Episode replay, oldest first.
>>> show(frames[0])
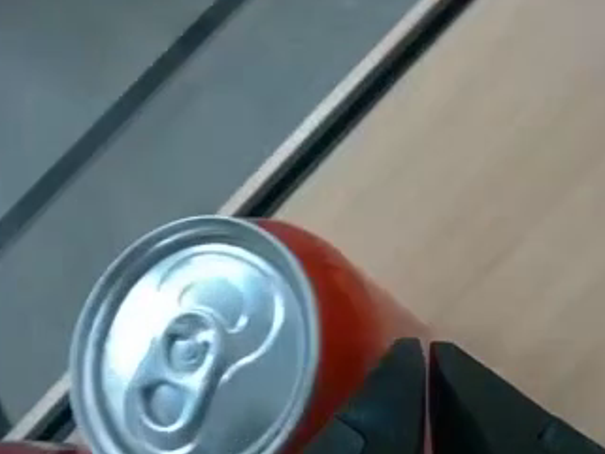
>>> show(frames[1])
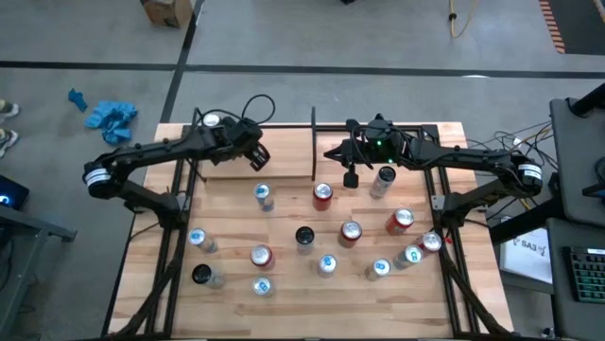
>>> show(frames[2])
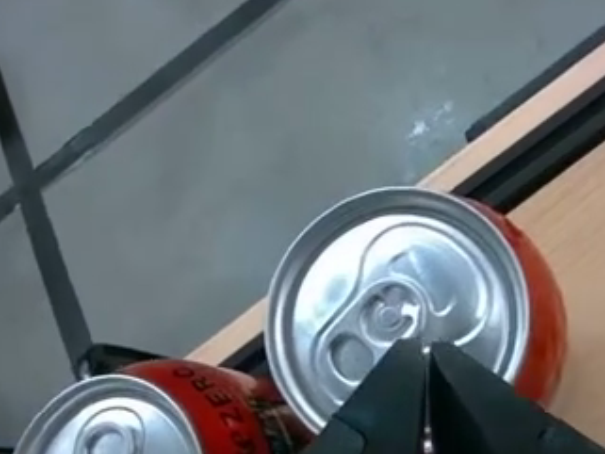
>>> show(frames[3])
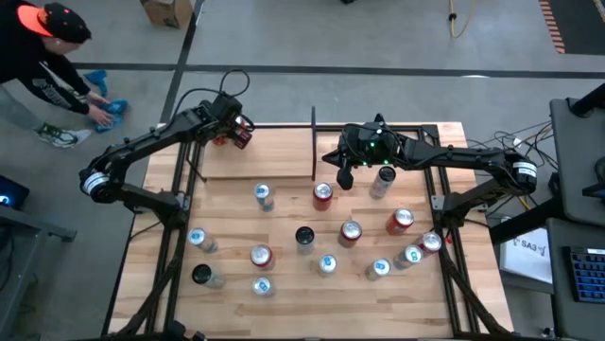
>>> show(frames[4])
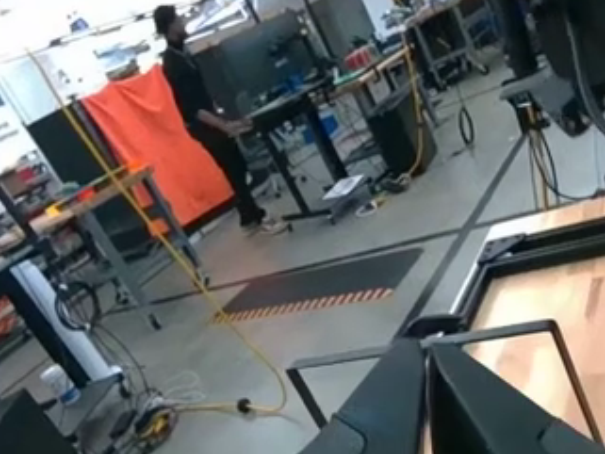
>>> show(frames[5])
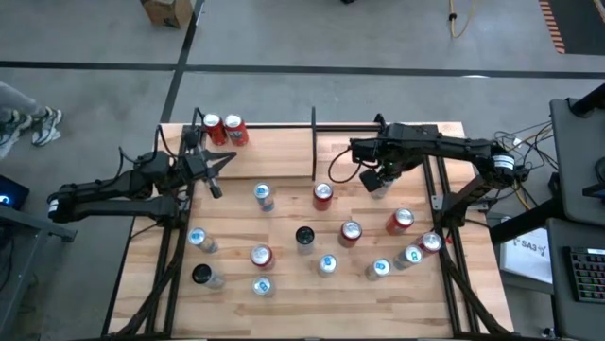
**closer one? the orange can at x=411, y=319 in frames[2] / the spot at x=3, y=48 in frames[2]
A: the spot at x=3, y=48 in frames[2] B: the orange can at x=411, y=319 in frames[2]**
B

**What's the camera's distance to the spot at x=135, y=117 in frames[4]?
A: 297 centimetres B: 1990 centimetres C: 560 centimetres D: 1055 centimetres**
C

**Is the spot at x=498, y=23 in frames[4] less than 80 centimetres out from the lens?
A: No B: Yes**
A

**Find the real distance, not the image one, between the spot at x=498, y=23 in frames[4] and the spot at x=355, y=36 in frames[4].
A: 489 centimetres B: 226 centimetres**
A

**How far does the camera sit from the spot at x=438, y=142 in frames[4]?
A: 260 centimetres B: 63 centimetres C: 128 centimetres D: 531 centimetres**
D

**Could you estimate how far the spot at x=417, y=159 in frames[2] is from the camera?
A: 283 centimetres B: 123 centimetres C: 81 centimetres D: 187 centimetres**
B

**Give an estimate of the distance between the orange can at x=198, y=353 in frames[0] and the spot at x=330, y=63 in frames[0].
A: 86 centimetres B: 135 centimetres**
B

